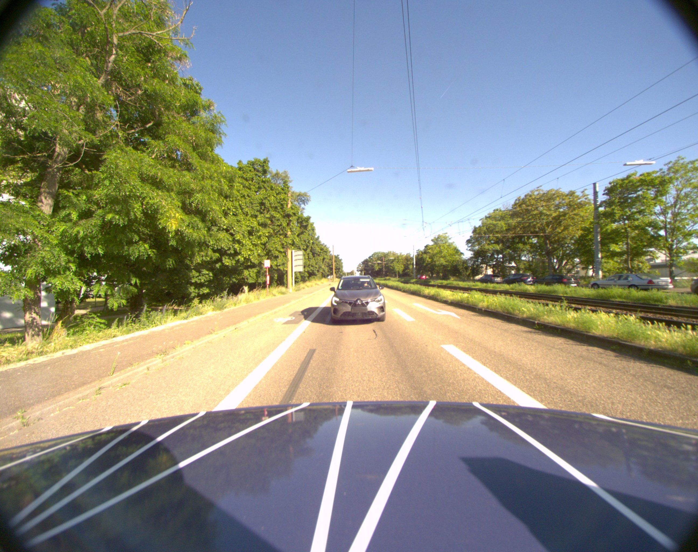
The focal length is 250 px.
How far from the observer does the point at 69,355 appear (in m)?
5.56

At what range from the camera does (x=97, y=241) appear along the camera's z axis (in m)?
6.52

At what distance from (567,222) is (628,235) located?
5790mm

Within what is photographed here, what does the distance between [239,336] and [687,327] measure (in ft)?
42.2

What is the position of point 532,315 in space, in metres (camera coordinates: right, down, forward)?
(5.35, 1.06, 7.19)

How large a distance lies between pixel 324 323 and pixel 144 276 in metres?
7.11

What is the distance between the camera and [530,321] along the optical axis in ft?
23.0

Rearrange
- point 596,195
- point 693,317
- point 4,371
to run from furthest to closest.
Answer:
1. point 596,195
2. point 693,317
3. point 4,371

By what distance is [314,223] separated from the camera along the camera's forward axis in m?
48.0

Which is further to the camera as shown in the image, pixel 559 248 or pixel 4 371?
pixel 559 248

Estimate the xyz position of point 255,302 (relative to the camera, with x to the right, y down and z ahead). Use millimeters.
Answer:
(-6359, 1605, 16406)

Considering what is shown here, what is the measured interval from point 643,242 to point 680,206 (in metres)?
5.42

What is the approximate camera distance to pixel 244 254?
12.6 m

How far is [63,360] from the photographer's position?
5.27m

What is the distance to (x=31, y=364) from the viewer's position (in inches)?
196

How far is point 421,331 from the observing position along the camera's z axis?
725 centimetres

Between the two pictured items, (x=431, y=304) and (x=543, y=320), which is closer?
(x=543, y=320)

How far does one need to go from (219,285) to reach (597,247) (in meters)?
36.9

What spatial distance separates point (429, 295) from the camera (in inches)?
635

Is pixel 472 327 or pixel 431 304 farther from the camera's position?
pixel 431 304

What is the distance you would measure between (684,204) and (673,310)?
78.5 feet

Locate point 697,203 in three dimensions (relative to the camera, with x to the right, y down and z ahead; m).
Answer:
(33.88, -7.29, 23.96)

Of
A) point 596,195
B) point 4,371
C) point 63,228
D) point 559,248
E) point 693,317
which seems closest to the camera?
point 4,371
